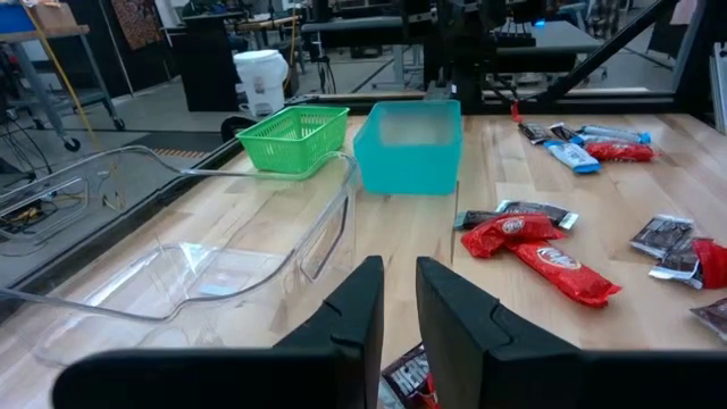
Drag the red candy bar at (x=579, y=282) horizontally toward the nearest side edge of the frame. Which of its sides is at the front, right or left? right
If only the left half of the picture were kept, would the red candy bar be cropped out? yes
